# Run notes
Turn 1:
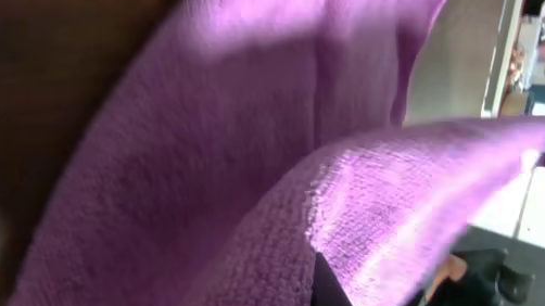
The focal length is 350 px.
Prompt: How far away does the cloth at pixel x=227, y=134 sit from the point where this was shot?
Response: 5.7 in

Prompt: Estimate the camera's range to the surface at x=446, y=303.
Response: 65.5 in

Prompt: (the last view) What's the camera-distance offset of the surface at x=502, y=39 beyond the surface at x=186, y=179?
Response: 30.9 in

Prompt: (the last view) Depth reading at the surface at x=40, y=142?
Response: 3.8 in

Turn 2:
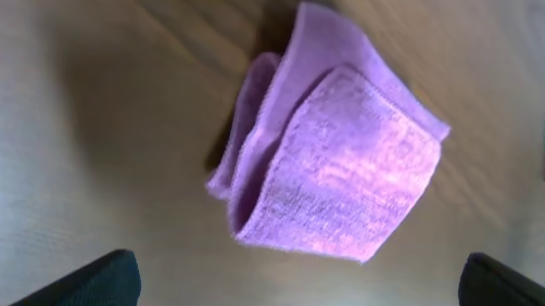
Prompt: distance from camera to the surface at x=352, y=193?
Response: 8.0 in

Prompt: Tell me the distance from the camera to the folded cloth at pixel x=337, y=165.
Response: 7.5 in

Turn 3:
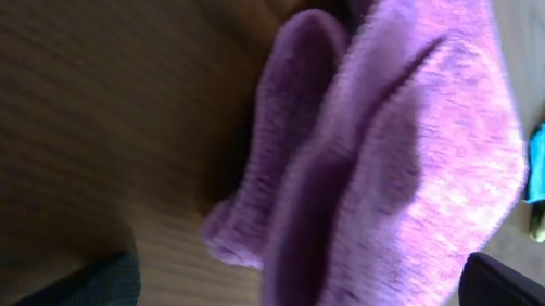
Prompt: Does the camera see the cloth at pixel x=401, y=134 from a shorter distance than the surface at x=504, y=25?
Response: Yes

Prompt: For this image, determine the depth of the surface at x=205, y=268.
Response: 4.8 in

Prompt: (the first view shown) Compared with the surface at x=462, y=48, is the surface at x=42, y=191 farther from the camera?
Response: No

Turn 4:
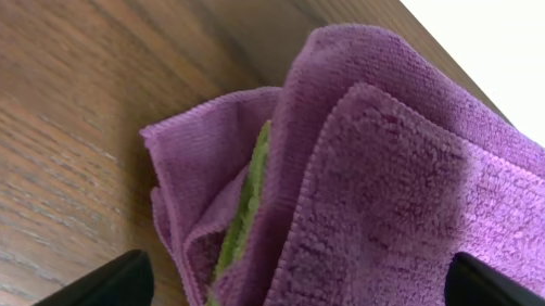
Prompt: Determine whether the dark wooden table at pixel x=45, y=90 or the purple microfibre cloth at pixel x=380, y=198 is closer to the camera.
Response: The purple microfibre cloth

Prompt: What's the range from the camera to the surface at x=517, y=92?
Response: 11.8 in

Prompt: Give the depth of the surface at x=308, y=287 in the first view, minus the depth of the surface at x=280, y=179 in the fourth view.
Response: -1.6 in

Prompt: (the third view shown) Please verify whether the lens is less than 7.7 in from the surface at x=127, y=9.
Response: Yes

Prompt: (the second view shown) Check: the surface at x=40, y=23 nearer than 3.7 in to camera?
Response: No

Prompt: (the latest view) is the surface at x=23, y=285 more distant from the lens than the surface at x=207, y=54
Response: No

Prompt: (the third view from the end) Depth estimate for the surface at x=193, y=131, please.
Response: 7.8 in

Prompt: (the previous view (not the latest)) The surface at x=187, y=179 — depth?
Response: 4.4 in

